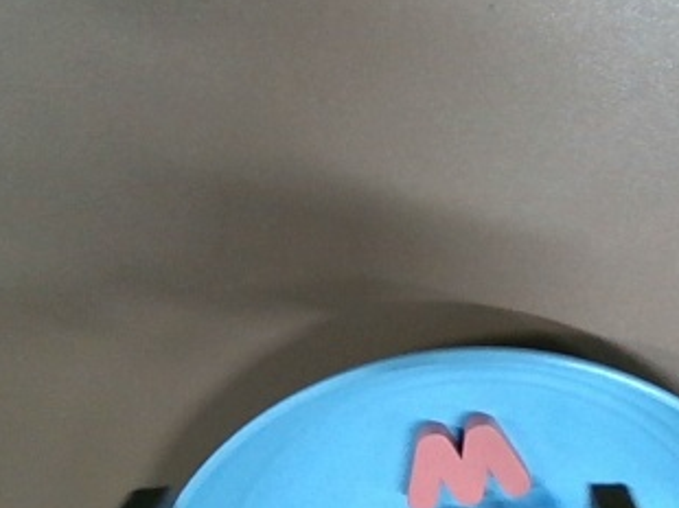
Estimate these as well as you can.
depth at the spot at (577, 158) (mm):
221
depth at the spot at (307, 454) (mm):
249
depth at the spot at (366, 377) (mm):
226
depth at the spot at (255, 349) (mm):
250
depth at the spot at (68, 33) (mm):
227
